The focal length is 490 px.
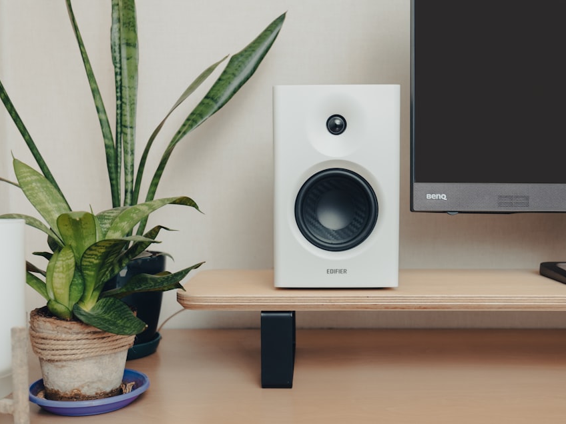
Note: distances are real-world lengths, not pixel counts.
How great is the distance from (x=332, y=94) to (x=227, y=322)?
0.51 m

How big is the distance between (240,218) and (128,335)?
45 centimetres

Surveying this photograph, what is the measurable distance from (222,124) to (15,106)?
400 mm

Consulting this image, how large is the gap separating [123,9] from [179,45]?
0.16m

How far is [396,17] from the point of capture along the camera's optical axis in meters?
0.94

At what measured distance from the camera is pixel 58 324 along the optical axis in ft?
1.77

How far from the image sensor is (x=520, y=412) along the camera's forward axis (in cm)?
57

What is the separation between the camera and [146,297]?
775 millimetres

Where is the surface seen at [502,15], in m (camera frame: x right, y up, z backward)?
(0.35, 0.31, -0.77)

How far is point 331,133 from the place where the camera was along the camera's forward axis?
0.67m

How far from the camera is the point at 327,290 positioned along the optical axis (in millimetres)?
675

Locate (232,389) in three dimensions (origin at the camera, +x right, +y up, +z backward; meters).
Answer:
(-0.07, -0.23, -0.65)

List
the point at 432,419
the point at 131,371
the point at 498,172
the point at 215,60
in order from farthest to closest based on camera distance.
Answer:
the point at 215,60
the point at 498,172
the point at 131,371
the point at 432,419

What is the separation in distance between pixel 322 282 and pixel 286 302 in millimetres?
63

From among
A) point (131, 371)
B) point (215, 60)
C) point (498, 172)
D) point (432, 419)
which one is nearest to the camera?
point (432, 419)

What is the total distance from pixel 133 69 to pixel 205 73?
0.12 m

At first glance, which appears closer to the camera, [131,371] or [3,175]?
[131,371]

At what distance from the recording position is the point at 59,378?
1.83 ft

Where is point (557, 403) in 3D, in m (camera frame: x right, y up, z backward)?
(0.34, -0.23, -0.60)

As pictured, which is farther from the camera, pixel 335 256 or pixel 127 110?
pixel 127 110

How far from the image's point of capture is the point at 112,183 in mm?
796

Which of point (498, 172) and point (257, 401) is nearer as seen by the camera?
point (257, 401)

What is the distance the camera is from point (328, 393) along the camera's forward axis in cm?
63
